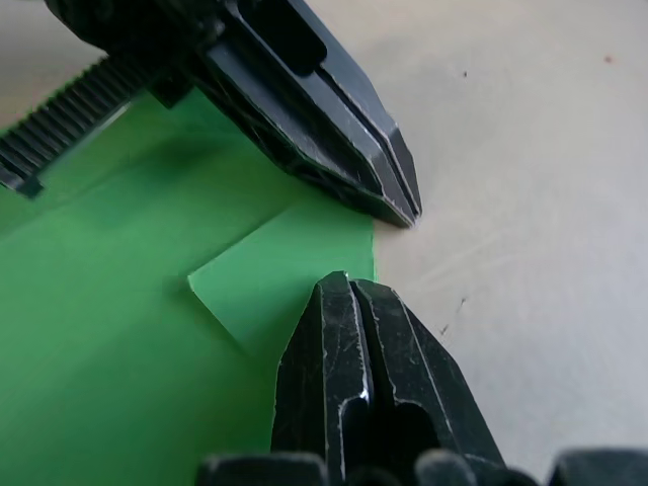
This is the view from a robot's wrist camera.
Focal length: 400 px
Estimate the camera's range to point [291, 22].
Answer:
Estimated at 10.0 cm.
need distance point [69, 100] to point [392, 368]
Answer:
I get 9.5 cm.
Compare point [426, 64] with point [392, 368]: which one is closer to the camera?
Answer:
Point [392, 368] is nearer.
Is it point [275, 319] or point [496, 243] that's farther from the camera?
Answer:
Point [496, 243] is the more distant one.
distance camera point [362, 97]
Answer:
Depth: 10.6 cm.
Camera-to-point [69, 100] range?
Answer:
About 9.4 cm from the camera.
